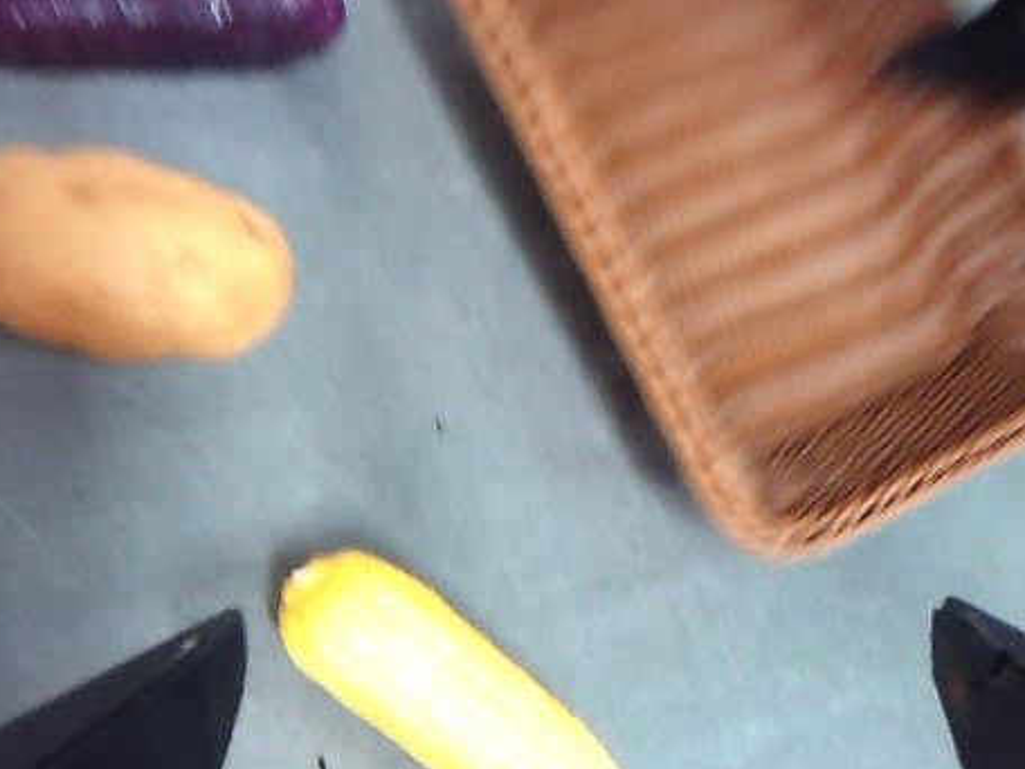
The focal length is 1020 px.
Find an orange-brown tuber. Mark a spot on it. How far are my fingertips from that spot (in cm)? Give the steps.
Where the fingertips would meet: pixel (591, 637), depth ≈ 13.3 cm
Orange-brown tuber: pixel (122, 252), depth ≈ 29.0 cm
Forward = object depth − fingertip depth = 29.0 − 13.3 = 15.7 cm
Right of the fingertips ≈ -13.3 cm
Down from the fingertips ≈ -7.7 cm
Distance = √(forward² + right² + down²) = √(15.7² + (-13.3)² + (-7.7)²) = 22.0 cm
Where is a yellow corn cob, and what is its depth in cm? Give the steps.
Location: (452, 707)
Edges: (418, 762), (506, 654)
Span in the image = √((506 − 418)² + (762 − 654)²) = 139 px
True span ≈ 4.1 cm
Distance from the camera = focal length × true span / span in the image = 1020 × 4.1 / 139 = 30.1 cm
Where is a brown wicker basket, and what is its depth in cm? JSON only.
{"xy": [801, 228], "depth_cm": 47.2}
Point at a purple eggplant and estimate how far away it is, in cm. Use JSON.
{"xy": [115, 7], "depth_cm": 34.0}
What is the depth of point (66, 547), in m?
0.306
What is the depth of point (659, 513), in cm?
40.3
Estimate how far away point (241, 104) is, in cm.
38.5
